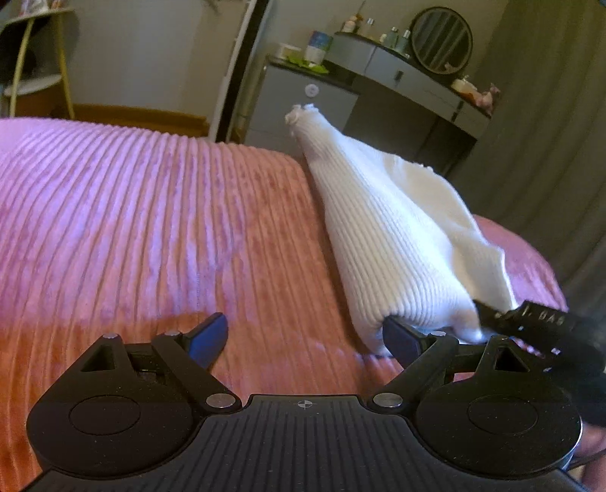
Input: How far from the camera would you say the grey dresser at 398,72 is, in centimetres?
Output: The grey dresser at 398,72 has a depth from the camera of 100.1 cm.
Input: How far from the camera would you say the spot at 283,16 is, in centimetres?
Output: The spot at 283,16 has a depth from the camera of 105.6 cm.
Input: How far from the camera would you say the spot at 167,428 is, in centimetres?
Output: The spot at 167,428 has a depth from the camera of 4.7 cm.
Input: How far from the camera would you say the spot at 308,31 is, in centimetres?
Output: The spot at 308,31 has a depth from the camera of 112.2 cm.
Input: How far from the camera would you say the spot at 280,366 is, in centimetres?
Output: The spot at 280,366 has a depth from the camera of 14.2 cm.
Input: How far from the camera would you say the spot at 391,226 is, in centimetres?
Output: The spot at 391,226 has a depth from the camera of 17.8 cm.
